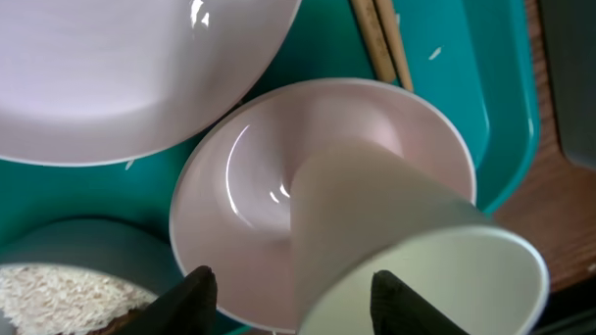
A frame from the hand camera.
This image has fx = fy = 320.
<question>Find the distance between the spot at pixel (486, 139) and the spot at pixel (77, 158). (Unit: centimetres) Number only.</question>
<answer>19.5</answer>
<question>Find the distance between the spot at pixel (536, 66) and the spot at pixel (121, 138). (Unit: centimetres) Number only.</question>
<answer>19.8</answer>
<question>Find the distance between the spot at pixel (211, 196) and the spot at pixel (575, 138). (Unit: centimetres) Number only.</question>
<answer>19.0</answer>
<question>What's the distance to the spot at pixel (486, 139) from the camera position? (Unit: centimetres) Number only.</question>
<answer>16.9</answer>
